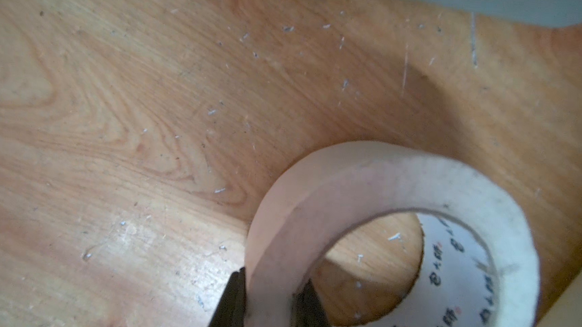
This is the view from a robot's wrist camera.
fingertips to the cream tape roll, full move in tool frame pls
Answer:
right by 8.4 centimeters, down by 1.3 centimeters and back by 0.5 centimeters
